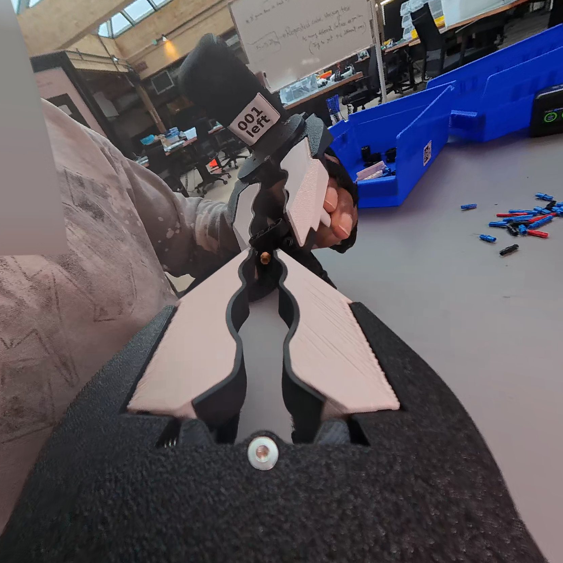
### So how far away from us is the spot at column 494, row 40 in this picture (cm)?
284.9 centimetres

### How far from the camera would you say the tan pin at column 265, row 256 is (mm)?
145 millimetres

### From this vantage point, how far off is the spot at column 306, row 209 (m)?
0.151 metres

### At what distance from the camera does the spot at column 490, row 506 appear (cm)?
5.1 centimetres

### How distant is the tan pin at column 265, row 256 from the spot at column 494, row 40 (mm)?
4208 millimetres

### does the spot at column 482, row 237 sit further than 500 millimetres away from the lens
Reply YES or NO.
NO

